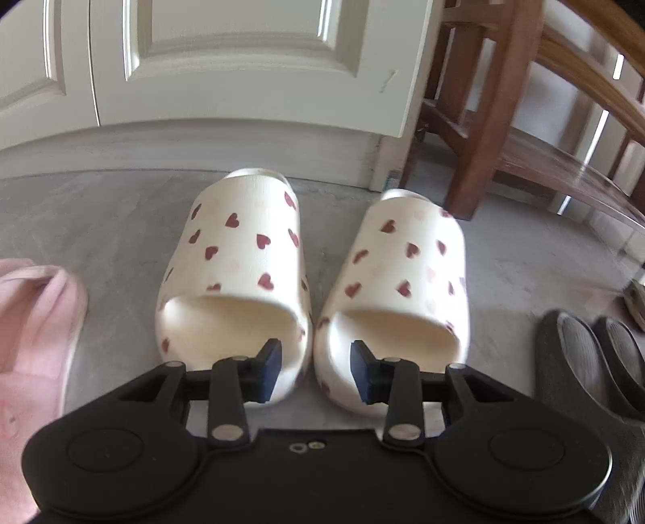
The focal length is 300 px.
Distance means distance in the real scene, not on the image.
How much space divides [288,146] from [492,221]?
0.28m

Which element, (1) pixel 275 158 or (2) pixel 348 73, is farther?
(1) pixel 275 158

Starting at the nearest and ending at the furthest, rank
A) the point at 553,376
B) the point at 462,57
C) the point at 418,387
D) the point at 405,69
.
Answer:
the point at 418,387, the point at 553,376, the point at 405,69, the point at 462,57

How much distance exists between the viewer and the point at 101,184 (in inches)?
12.16

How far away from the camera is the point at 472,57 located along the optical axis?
271 millimetres

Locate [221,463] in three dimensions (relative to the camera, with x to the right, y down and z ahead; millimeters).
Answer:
(-20, 38, 49)

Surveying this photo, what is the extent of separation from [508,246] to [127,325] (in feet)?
1.33

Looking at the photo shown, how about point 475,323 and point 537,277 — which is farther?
point 537,277

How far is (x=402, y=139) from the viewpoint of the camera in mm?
311

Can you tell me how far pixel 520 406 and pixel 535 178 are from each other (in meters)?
0.35

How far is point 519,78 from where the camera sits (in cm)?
20.5

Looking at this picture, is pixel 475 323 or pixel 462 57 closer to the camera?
pixel 475 323

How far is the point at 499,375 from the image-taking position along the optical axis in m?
0.19

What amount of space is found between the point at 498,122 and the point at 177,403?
1.157 ft

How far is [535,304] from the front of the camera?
25.1 centimetres

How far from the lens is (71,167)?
13.37 inches

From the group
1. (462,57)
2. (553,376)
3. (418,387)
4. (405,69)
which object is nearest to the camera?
(418,387)

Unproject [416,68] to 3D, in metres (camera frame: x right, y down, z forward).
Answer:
(0.097, -0.205, 0.236)

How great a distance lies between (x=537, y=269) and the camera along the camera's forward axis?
0.29 meters

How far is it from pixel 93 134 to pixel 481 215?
55.6 cm

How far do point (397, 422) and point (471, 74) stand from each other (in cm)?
40.9

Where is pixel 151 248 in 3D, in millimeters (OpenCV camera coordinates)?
(-150, -23, 239)

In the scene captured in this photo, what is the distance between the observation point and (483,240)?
0.31 meters
